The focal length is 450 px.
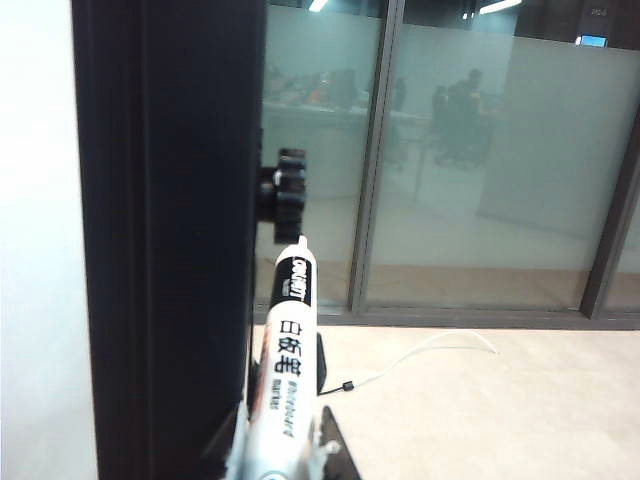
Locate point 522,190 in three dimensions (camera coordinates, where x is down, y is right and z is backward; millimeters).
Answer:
(-195, 797, -1849)

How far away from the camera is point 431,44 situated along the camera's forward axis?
1.626 m

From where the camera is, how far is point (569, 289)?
6.673 ft

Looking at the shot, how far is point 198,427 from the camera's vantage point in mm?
108

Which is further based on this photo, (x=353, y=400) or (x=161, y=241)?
(x=353, y=400)

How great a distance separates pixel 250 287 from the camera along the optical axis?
0.102m

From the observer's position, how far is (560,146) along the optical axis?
180.1cm

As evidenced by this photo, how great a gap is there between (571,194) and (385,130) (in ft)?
2.745

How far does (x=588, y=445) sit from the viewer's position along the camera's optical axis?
4.565ft

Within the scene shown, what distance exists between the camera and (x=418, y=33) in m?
1.609

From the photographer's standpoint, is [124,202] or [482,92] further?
[482,92]

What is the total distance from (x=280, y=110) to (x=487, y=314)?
1.230 meters

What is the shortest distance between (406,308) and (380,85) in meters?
0.931

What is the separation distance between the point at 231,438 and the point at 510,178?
1.914 metres

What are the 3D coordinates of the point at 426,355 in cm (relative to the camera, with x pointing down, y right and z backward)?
(45.2, 38.9, -176.1)

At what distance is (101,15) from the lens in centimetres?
8.2

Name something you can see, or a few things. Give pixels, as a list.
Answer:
- marker pen (288,350)
